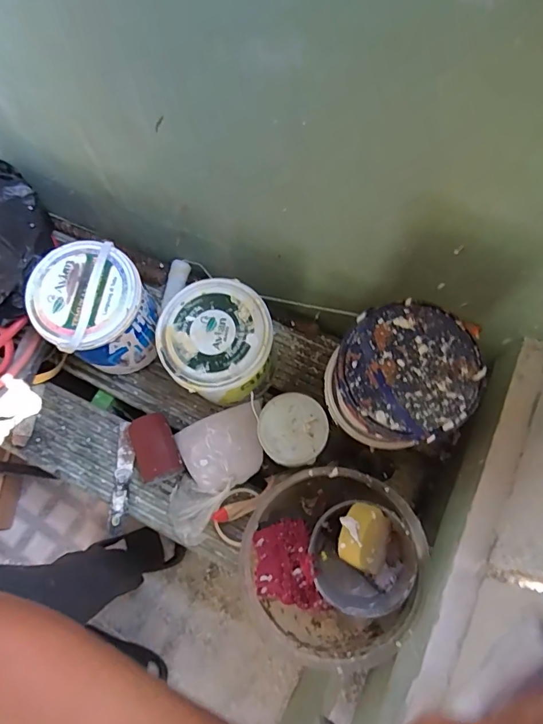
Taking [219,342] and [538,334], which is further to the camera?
[219,342]

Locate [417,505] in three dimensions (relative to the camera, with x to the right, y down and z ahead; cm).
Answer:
(25.9, 25.5, 80.5)

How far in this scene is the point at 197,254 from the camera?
85.6 centimetres

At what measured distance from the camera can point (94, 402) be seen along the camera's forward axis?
2.919ft

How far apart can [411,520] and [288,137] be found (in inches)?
19.34

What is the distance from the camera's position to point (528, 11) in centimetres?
31.6

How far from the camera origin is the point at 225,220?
0.700m

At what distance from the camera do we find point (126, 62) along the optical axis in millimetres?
665

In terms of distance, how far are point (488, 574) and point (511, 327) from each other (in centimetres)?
31.9

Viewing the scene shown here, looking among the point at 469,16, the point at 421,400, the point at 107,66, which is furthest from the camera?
the point at 107,66

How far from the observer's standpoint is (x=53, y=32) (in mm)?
612

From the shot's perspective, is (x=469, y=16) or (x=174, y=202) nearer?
(x=469, y=16)

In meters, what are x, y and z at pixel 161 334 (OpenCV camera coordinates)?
(-0.172, -0.043, 0.708)

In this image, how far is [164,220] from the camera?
2.610ft

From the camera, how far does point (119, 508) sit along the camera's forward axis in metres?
0.777

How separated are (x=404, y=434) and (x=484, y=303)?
239mm

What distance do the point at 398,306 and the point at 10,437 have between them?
2.388ft

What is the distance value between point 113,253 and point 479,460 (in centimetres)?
62.5

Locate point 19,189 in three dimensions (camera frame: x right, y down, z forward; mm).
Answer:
(-445, -306, 801)

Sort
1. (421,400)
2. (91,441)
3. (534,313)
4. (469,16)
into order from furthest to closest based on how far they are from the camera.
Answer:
(91,441) → (534,313) → (421,400) → (469,16)

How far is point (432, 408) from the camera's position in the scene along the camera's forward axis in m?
0.477

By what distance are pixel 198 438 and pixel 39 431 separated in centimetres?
31.7

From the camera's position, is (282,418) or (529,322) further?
(282,418)
